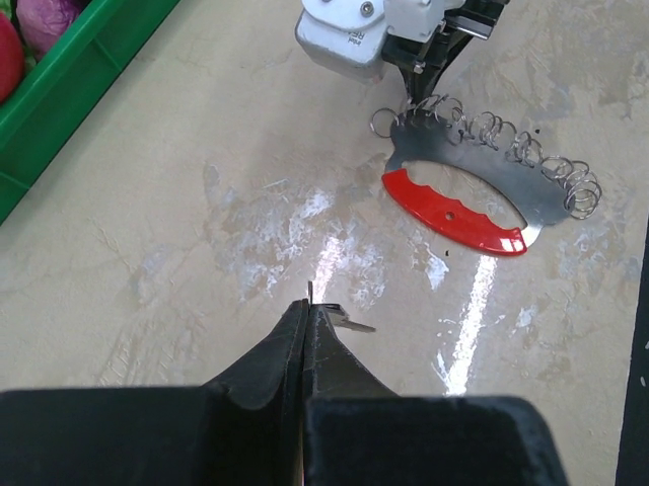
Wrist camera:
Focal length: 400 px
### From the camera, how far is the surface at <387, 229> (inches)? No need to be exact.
Depth: 12 inches.

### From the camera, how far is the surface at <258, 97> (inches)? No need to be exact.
Depth: 13 inches.

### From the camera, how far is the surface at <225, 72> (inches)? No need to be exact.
Depth: 14 inches.

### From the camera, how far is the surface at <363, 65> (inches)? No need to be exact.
Depth: 7 inches.

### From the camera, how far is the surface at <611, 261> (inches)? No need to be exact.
Depth: 11 inches.

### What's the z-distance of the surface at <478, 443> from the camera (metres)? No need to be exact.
About 0.03 metres from the camera.

